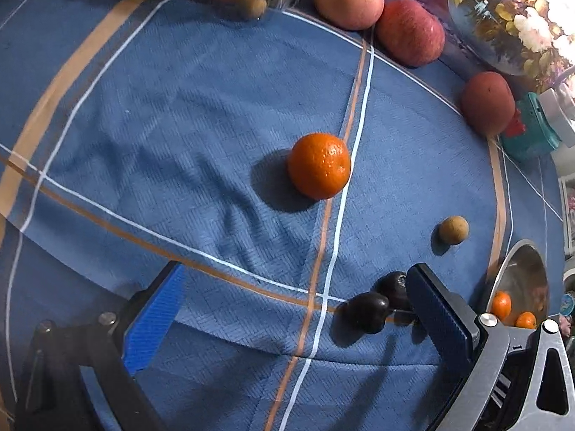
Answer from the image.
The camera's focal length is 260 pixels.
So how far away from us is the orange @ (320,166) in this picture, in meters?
I'd say 0.139 meters.
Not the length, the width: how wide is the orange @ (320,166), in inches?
Around 1.4 inches, I'd say.
